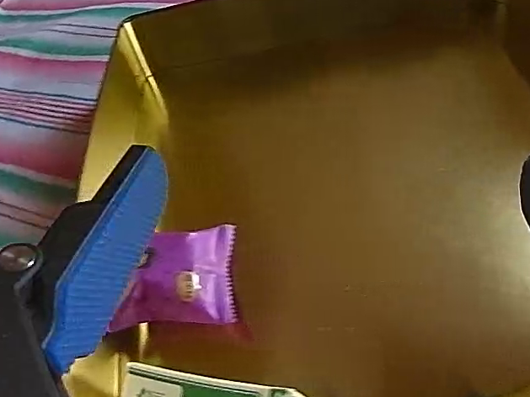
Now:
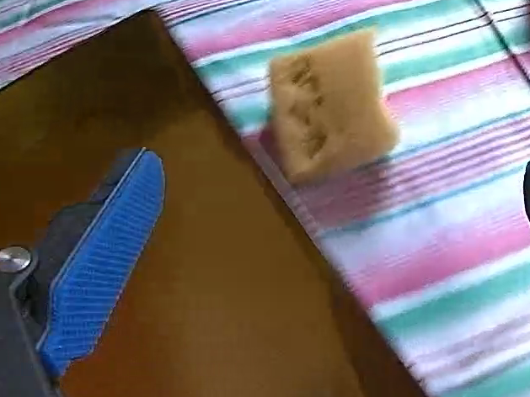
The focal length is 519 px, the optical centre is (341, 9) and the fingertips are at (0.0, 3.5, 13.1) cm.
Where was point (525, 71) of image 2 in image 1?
out of view
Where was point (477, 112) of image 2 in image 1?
out of view
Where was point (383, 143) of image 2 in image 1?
out of view
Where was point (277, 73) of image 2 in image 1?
out of view
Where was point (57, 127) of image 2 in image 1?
[361, 23]
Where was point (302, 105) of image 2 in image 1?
out of view
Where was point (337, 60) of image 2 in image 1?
out of view
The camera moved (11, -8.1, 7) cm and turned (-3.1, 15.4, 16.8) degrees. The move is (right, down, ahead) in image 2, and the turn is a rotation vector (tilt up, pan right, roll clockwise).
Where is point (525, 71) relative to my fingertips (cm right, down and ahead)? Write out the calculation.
Same point in image 1: out of view, so can't triangulate
Depth by eye ≈ 28.6 cm
Right of the camera ≈ 10.6 cm
Down from the camera ≈ 3.6 cm
Offset = (right, down, depth) − fingertips = (10.6, 3.6, 28.6) − (0.0, 3.5, 13.1) = (10.6, 0.1, 15.5) cm
If I closed now, would that point be between the fingertips? no
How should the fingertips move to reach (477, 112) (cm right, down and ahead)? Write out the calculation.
Same point in image 1: out of view, so can't triangulate
Depth by eye ≈ 27.0 cm
Right of the camera ≈ 7.3 cm
Down from the camera ≈ 5.6 cm
Offset = (right, down, depth) − fingertips = (7.3, 5.6, 27.0) − (0.0, 3.5, 13.1) = (7.3, 2.1, 13.9) cm
If I closed now, would that point be between the fingertips? no
